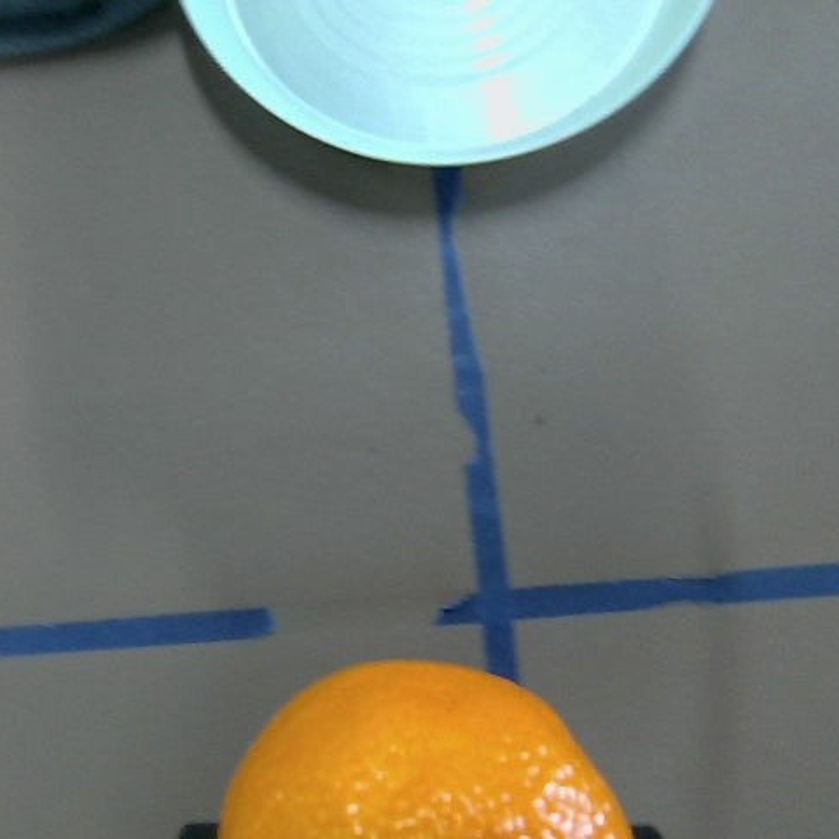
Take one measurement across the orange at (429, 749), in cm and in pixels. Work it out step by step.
Physical size ≈ 6.6 cm
Edge pixels: (250, 749), (581, 749)
Apparent size = 581 - 250 = 331 px
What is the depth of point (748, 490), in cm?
25.8
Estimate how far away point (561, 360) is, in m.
0.268
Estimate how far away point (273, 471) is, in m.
0.273
